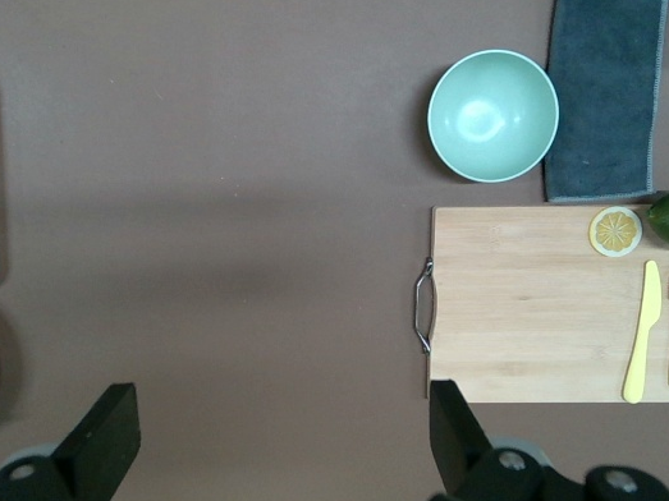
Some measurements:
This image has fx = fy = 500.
[request] teleop here, will the green bowl fit between the pads at 310 millimetres open?
a) No
b) Yes
[reply] b
